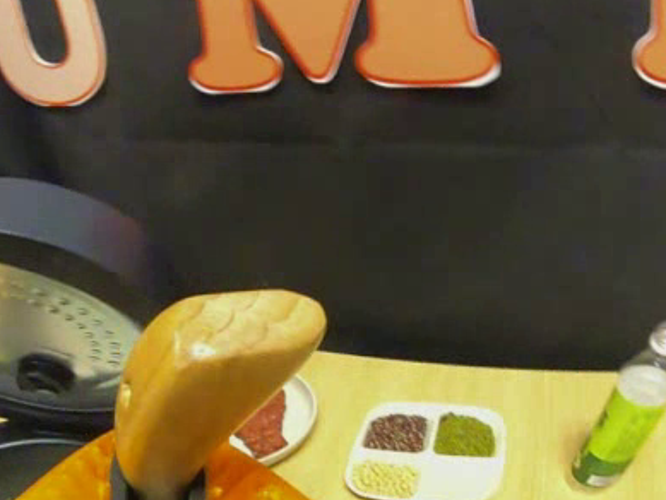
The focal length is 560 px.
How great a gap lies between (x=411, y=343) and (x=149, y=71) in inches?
21.20

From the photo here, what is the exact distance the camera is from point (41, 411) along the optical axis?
0.336 m

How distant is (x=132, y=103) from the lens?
0.668 metres

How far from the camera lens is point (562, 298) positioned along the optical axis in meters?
0.649

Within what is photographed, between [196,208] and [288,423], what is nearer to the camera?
[288,423]

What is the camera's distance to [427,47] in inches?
21.46

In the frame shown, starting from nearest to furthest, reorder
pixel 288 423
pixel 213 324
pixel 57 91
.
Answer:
pixel 213 324 → pixel 288 423 → pixel 57 91

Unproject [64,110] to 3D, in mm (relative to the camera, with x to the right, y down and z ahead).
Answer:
(-385, -230, 701)

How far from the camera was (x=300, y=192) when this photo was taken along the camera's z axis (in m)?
0.674

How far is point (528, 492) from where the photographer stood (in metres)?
0.483

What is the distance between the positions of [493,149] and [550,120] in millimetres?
76

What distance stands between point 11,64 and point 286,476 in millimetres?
756

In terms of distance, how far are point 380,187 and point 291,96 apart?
0.158 metres

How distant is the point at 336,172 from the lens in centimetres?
64.9

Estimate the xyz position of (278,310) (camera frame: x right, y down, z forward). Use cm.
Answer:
(-1.0, 1.3, 10.2)

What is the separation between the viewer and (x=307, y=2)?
1.794ft

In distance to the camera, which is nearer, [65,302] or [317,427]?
[65,302]

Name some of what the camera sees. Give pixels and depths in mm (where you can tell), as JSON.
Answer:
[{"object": "small plate", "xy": [276, 420], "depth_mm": 594}, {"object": "green bottle", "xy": [627, 410]}, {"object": "wooden spoon", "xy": [216, 372], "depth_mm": 95}]
